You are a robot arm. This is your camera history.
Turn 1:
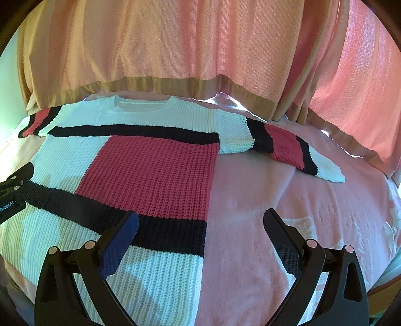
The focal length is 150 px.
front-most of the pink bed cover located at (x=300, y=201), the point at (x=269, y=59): The pink bed cover located at (x=300, y=201)
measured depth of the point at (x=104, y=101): 39.8 centimetres
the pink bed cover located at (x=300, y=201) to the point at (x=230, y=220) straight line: 16.0 centimetres
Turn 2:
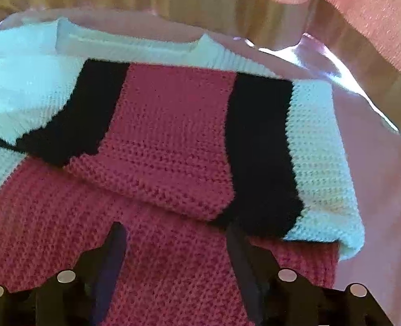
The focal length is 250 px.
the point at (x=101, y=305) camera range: 7.0 centimetres
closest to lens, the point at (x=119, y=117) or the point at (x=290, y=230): The point at (x=290, y=230)
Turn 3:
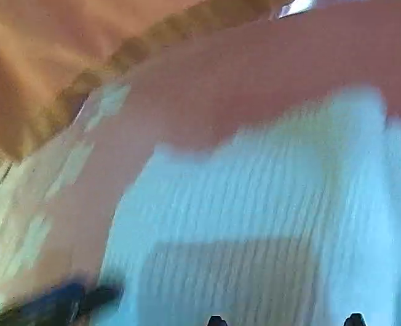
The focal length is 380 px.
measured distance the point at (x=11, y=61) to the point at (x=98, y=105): 21.8 centimetres
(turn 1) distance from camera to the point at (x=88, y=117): 34.1 centimetres
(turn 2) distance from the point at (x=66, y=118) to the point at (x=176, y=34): 18.4 centimetres
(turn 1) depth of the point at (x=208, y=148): 28.4 centimetres
